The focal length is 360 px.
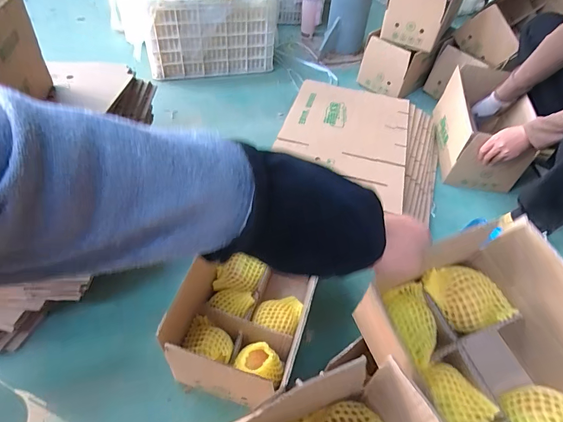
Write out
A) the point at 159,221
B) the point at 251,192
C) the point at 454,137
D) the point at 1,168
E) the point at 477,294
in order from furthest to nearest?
the point at 454,137 → the point at 477,294 → the point at 251,192 → the point at 159,221 → the point at 1,168

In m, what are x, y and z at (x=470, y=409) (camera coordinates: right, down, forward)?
(0.219, 0.229, 0.421)

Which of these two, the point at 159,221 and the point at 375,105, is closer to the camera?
the point at 159,221

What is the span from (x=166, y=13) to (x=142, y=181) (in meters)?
1.177

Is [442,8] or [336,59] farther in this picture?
[336,59]

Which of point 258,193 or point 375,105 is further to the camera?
point 375,105

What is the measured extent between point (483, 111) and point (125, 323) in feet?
3.885

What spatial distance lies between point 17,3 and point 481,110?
1.225 meters

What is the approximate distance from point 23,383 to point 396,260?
27.03 inches

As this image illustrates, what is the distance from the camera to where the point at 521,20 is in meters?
1.341

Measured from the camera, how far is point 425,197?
0.992 metres

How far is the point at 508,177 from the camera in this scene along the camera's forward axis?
3.296 ft

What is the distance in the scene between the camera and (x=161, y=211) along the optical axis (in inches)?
8.84

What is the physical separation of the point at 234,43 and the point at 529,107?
1.052 meters

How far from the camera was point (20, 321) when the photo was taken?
2.151 ft

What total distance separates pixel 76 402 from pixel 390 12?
1405 mm

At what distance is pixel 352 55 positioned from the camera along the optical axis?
1636mm

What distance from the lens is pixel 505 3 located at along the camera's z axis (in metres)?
1.329

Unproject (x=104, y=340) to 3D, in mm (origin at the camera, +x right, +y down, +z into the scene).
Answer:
(-341, 249, 694)

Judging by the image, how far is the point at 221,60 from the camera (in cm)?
138.5

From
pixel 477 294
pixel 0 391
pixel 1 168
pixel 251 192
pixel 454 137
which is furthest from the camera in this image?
pixel 454 137

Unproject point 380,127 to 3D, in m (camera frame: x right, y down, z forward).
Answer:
(0.306, -0.258, 1.098)

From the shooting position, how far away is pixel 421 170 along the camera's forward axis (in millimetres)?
1045
